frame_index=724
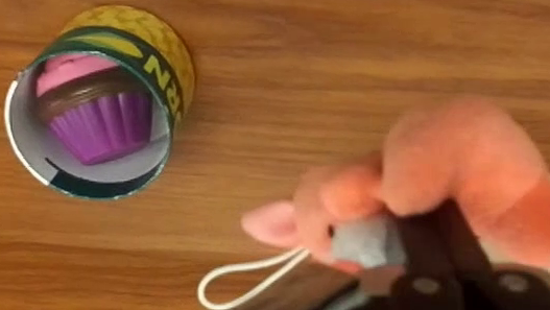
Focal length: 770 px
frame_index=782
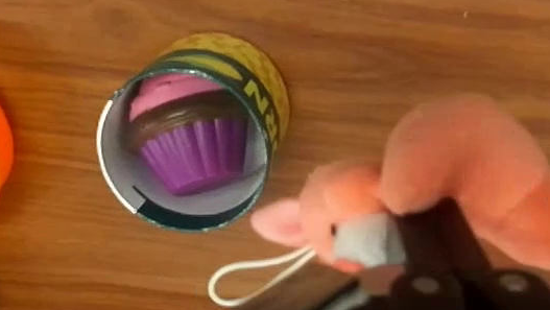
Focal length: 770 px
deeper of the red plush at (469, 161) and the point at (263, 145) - The point at (263, 145).
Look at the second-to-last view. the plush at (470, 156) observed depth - 16.5 centimetres.
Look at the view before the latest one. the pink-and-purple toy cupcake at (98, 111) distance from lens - 29.6 centimetres.
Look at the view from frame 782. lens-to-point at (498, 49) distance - 30.0 centimetres.
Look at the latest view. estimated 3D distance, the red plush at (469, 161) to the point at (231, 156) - 13.2 centimetres.
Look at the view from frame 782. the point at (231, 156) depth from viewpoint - 28.4 centimetres.
